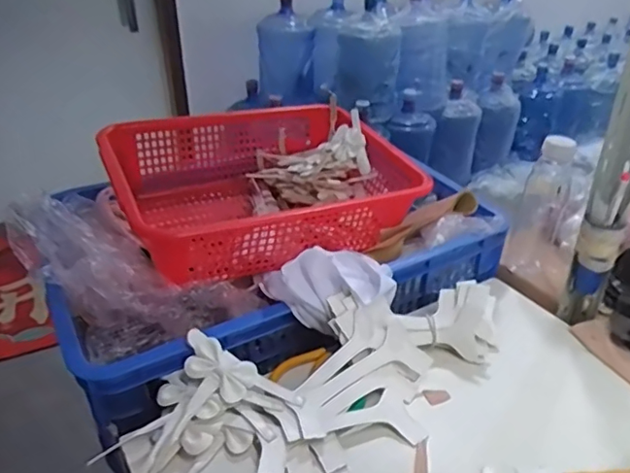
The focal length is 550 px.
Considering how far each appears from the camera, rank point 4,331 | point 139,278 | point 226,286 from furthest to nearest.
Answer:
point 4,331 > point 226,286 > point 139,278

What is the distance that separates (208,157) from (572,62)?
2.28m

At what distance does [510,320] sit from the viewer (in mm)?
687

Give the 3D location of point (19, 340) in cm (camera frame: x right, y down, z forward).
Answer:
(-89.0, 31.3, 167.7)

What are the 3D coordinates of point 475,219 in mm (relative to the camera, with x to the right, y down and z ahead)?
(221, -24, 759)

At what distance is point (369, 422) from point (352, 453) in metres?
0.04

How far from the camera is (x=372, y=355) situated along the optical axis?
1.967 feet

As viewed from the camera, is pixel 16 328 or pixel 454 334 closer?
pixel 454 334

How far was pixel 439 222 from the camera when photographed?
779mm

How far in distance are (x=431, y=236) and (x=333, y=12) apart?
169.2cm

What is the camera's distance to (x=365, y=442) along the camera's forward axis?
0.54m

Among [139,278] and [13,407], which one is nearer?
[139,278]

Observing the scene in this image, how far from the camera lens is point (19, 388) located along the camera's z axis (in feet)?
4.73

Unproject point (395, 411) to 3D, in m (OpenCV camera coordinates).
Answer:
(0.083, 0.180, 0.569)

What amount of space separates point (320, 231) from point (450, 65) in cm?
176.6

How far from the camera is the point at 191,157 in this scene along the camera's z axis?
89.2 cm

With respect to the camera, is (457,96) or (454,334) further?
(457,96)

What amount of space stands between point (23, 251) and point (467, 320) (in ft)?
1.69

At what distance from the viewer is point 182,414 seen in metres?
0.53

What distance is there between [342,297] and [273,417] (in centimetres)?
15.4

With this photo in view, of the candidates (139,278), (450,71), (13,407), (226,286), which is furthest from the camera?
(450,71)

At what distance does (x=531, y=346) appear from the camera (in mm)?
661

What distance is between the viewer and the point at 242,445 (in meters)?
0.53
